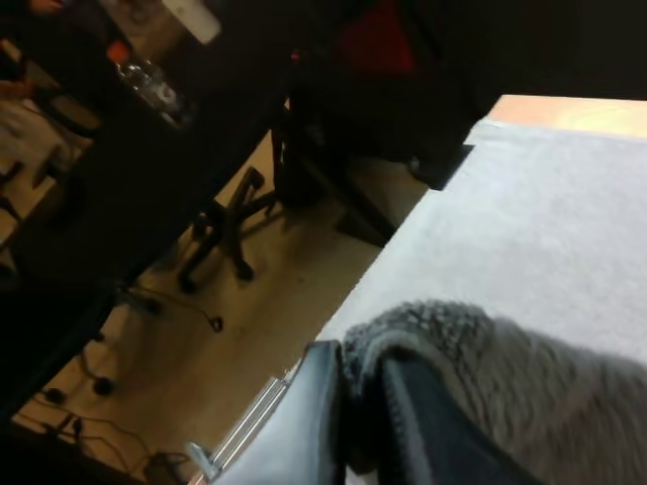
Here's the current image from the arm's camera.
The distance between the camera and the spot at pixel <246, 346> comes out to 6.2 ft.
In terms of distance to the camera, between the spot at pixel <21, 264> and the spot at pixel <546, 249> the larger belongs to the spot at pixel <21, 264>.
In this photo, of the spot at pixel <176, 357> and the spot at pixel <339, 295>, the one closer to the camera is the spot at pixel <339, 295>.
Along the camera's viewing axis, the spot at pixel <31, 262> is 4.4 ft out.
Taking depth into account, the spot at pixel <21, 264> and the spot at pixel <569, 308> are 4.0 ft apart.
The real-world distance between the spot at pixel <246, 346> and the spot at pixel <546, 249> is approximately 4.7 ft.
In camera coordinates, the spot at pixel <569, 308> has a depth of 1.7 ft.
